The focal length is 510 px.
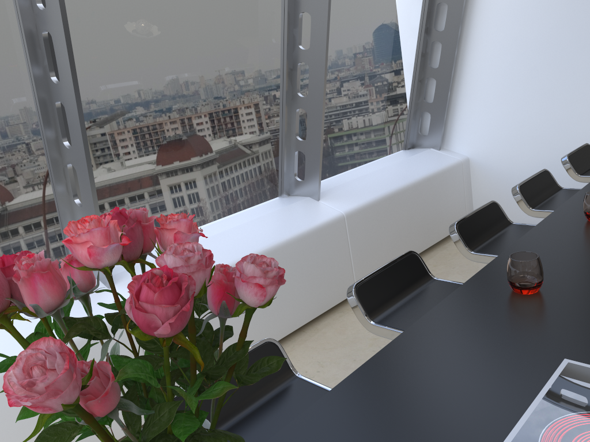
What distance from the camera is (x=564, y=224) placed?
1907 mm

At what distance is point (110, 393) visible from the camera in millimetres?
467

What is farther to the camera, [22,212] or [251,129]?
[251,129]

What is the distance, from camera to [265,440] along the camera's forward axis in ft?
4.00

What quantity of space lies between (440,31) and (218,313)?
4.14 m

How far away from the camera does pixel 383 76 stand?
408 centimetres

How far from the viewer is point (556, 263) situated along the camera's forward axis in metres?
1.60

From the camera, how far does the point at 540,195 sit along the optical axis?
2591 mm

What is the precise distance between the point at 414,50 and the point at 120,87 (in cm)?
264

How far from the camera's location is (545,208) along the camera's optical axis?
246 centimetres

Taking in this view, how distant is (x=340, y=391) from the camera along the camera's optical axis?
3.81ft

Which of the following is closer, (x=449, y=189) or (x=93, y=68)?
(x=93, y=68)

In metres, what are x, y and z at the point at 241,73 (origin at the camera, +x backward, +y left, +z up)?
(-3.07, 0.32, 0.89)

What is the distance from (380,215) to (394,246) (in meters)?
0.30

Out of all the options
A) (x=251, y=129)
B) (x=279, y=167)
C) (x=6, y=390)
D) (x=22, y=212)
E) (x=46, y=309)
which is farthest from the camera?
(x=279, y=167)

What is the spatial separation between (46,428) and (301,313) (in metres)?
2.74

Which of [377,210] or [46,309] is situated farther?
[377,210]

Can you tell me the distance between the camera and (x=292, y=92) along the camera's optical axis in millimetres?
3383

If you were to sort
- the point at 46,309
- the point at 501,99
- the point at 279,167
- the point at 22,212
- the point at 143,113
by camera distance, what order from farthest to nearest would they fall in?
1. the point at 501,99
2. the point at 279,167
3. the point at 143,113
4. the point at 22,212
5. the point at 46,309

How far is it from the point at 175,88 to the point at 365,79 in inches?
66.8

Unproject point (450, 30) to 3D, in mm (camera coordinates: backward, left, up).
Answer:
(-4114, -1250, 1538)

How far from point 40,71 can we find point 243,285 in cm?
213

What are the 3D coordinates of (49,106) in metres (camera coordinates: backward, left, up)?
(-2.33, 1.12, 0.52)
